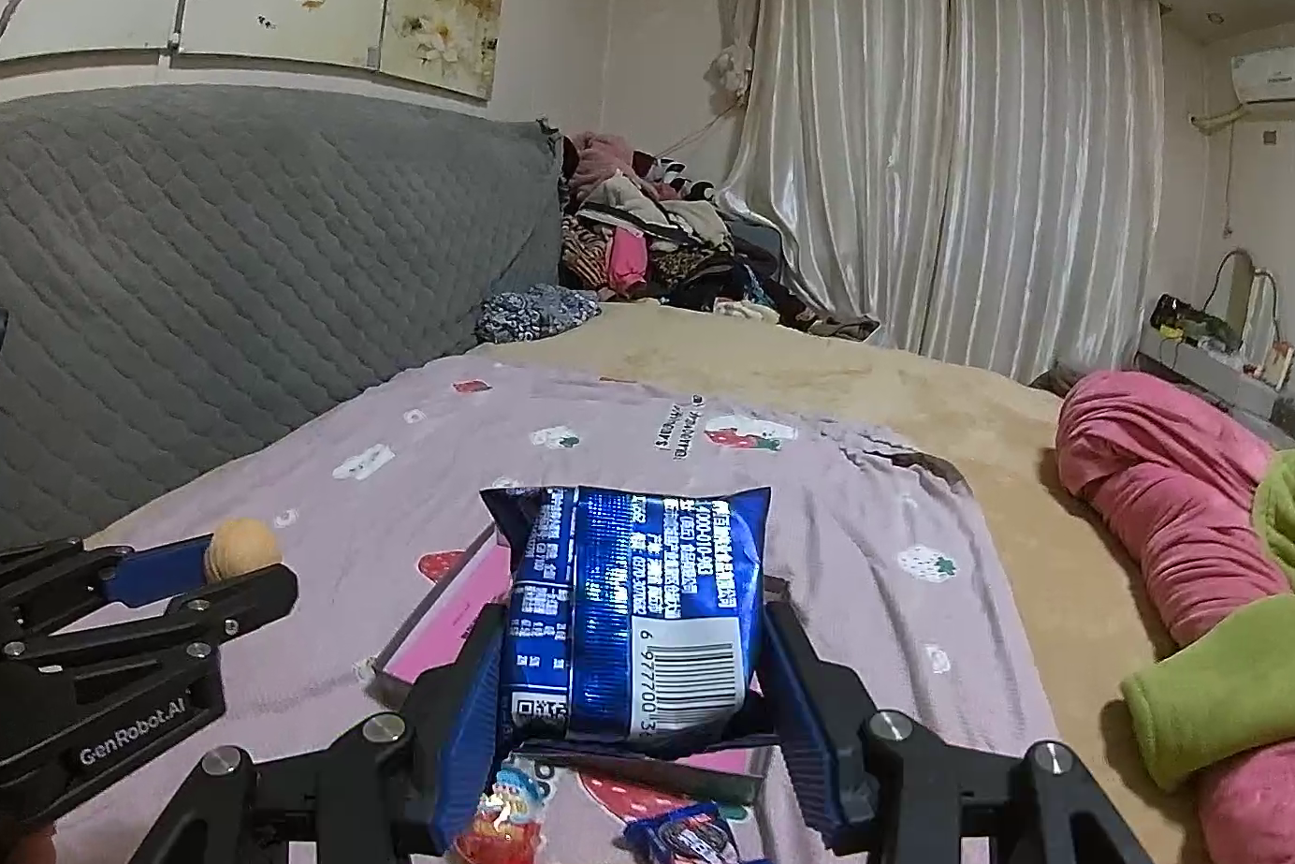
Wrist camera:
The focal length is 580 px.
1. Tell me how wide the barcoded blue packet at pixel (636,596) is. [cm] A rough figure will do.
Something like 5 cm.
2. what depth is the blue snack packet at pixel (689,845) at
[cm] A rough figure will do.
That's 29 cm.
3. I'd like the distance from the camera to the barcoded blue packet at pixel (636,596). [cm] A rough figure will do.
About 11 cm.
